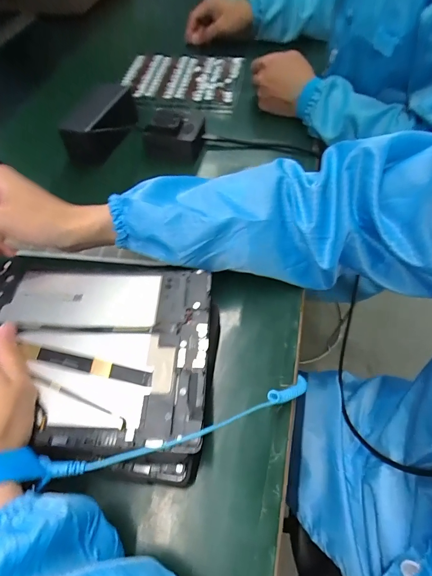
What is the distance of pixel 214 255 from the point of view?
0.325 metres

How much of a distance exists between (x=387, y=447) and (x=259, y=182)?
0.311 m

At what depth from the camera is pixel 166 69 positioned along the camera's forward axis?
1.956 feet

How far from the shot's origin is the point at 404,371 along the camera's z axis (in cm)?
106.4

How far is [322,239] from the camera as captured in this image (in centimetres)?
31.5

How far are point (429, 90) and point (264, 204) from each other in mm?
264

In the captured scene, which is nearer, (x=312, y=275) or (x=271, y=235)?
(x=271, y=235)

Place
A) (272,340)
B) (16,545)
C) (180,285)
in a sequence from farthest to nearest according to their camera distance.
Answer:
(272,340) > (180,285) > (16,545)

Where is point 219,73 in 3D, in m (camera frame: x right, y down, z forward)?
(0.007, -0.375, 0.583)

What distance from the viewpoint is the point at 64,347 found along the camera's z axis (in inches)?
10.55

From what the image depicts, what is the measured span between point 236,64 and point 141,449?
0.628 meters

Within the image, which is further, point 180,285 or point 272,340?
point 272,340

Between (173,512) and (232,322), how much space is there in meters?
0.166

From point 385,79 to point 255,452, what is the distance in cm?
45.8

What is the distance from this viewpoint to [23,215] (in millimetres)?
284

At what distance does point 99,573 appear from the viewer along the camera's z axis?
0.170m

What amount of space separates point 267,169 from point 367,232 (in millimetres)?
112

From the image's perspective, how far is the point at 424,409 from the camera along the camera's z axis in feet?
0.945

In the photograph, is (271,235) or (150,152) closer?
(271,235)

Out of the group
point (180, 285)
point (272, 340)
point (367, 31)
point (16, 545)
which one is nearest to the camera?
point (16, 545)

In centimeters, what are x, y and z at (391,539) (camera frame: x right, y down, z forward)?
(17.1, 24.4, 32.4)

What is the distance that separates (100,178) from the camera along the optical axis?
1.618 ft

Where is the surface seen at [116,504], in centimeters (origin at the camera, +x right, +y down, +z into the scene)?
(-7.9, 17.0, 26.3)
